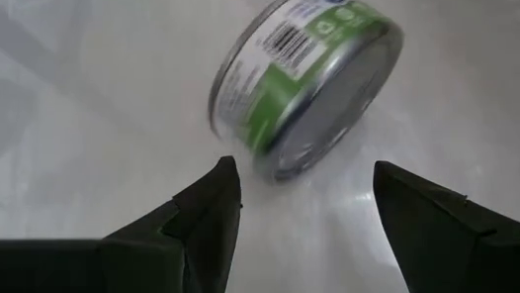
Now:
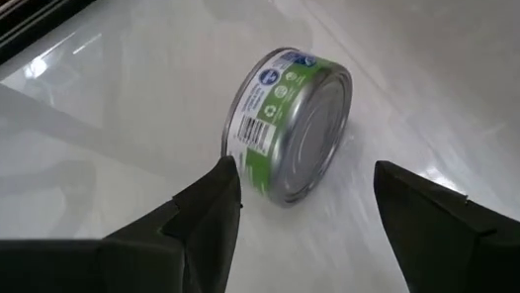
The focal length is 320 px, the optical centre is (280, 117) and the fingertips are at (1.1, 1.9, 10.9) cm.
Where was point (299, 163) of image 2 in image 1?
[302, 137]
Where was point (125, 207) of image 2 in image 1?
[54, 148]
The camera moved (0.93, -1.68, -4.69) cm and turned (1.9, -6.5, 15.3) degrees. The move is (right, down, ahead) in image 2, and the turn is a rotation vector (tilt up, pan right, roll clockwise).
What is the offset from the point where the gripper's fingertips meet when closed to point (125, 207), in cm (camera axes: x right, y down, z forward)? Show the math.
Match in image 1: (54, 148)
Lens distortion: small
With the camera's turn undone = (54, 148) rotated by (-1.9, 6.5, -15.3) degrees = (119, 207)
Disparity in x = 119 - 125 = -6 px, too small to triangulate
Depth by eye ≈ 24.8 cm
Right of the camera ≈ -12.2 cm
Down from the camera ≈ 7.0 cm
From the fingertips = (right, down, depth) - fingertips = (-12.2, 7.0, 24.8) - (1.1, 1.9, 10.9) = (-13.3, 5.1, 13.9) cm
Would closing now pinch that exact spot? no
